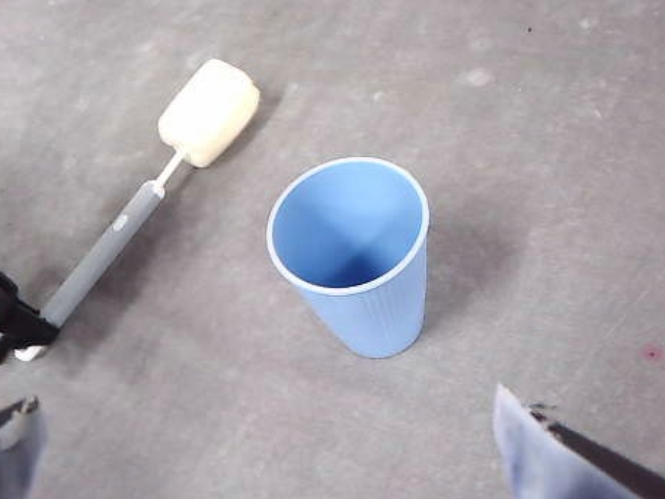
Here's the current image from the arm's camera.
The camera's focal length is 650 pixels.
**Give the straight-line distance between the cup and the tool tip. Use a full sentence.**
The straight-line distance between the gripper tips and the cup is 26.5 cm.

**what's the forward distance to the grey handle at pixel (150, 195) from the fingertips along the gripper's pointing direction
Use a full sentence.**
Along the gripper's pointing direction, the grey handle lies ahead of the fingertips by 37.9 cm.

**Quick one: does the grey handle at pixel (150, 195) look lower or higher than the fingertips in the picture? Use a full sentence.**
The grey handle at pixel (150, 195) is higher in the picture.

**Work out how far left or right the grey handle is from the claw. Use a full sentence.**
The side-to-side move that centers the gripper on the grey handle is 9.5 cm left.

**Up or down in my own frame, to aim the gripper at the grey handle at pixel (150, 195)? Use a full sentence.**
In the gripper frame, the vertical direction toward the grey handle at pixel (150, 195) is down.

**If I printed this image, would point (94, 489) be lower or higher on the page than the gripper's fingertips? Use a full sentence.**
Point (94, 489) is lower in the image.

